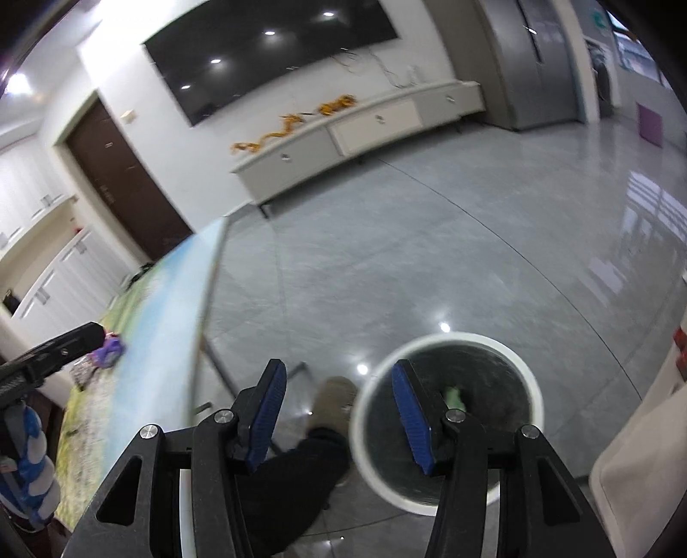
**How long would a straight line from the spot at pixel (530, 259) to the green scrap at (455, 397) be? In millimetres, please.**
572 mm

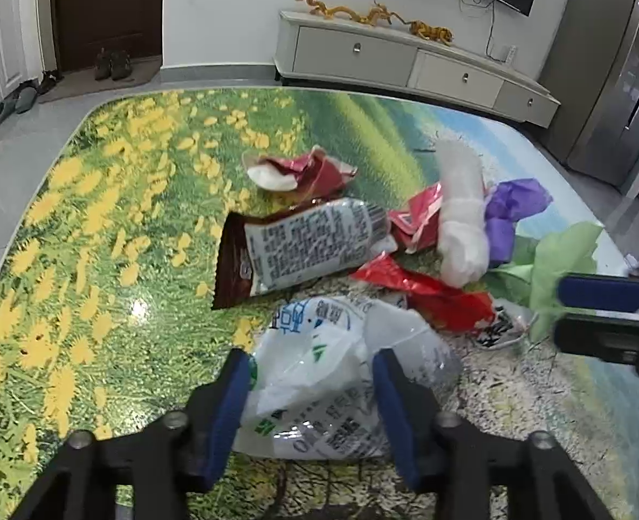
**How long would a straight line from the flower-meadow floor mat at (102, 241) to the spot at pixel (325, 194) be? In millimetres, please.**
142 mm

